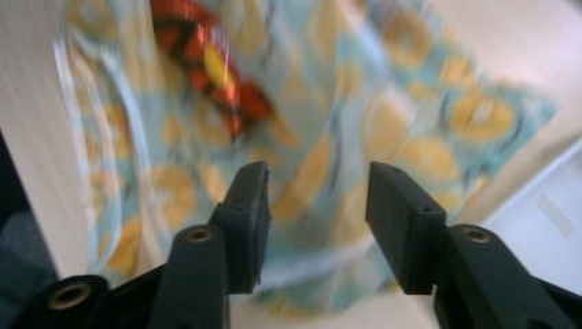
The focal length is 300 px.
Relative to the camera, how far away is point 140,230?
195 mm

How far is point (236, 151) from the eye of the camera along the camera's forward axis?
0.211 metres

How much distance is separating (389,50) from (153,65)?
19.7 cm

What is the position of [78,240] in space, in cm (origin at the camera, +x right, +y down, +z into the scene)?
(-13.5, 4.8, 19.0)

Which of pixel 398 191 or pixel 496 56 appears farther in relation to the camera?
pixel 496 56

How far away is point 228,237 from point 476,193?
23.7cm

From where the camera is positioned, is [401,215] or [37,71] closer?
[401,215]

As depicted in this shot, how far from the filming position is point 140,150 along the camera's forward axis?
0.672 ft

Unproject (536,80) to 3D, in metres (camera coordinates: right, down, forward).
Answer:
(0.246, -0.085, 0.296)

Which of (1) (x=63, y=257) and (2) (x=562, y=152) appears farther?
(2) (x=562, y=152)

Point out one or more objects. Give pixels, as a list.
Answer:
- bag [330,137]

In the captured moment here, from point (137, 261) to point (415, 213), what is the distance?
180mm

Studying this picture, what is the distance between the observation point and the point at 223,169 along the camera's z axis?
0.210 metres

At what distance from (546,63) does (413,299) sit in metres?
0.284

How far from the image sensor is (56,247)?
18.7 centimetres

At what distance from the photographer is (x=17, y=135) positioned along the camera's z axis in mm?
206

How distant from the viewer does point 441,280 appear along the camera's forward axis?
0.071 metres

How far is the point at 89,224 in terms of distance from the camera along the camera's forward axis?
0.635 ft
